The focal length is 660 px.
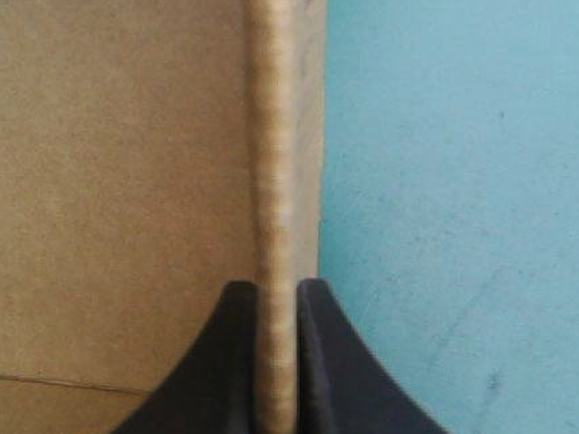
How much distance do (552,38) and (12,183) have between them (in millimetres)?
322

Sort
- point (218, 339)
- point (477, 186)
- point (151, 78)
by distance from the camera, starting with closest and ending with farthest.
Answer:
point (218, 339) → point (151, 78) → point (477, 186)

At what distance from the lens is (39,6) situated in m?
0.166

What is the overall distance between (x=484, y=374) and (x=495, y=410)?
18 mm

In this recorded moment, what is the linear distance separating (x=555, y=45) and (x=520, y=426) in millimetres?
211

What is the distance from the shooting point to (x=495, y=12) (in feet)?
1.290

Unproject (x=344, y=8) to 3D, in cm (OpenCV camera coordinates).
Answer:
(3.4, -12.9, 40.3)

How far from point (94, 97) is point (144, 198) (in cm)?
3.0

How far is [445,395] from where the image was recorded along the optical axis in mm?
353

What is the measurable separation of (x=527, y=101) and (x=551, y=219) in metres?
0.069

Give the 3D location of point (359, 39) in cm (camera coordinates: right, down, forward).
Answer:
(4.3, -10.8, 39.8)

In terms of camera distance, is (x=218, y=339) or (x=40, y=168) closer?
(x=218, y=339)

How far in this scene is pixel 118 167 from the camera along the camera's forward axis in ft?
0.589

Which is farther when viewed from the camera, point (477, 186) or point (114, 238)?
point (477, 186)

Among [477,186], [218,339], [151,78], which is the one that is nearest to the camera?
[218,339]

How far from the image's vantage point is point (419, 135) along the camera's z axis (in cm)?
38.2

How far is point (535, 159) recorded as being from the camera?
373mm

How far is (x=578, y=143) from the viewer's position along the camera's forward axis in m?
0.373

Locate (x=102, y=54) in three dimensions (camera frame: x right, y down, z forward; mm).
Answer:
(-49, -42, 170)

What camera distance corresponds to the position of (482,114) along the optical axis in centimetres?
38.1

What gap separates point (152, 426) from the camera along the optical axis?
0.249 feet

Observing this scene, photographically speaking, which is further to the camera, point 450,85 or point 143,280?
point 450,85

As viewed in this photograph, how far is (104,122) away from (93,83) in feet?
0.035
